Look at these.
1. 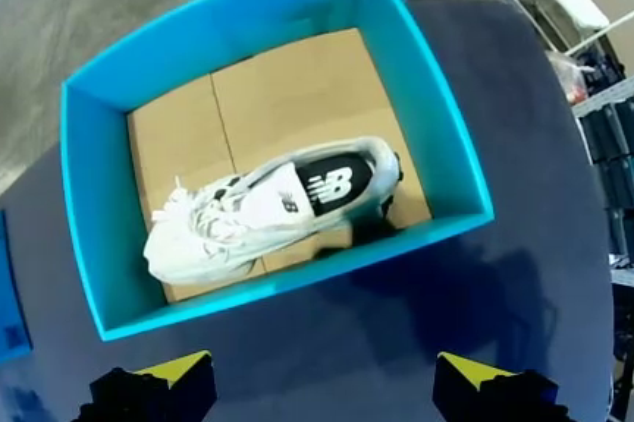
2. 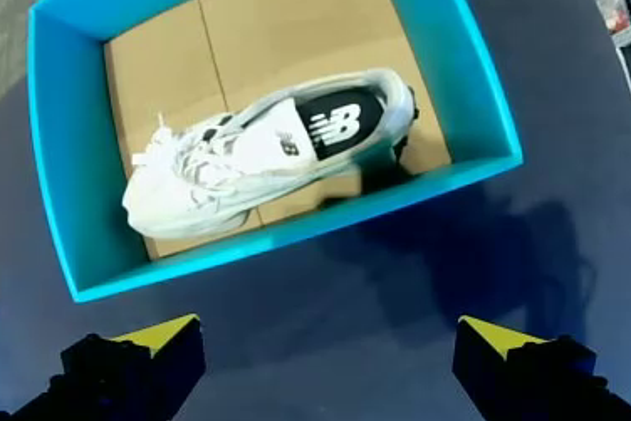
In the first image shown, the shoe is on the left.
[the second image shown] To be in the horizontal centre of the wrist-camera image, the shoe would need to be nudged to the right.
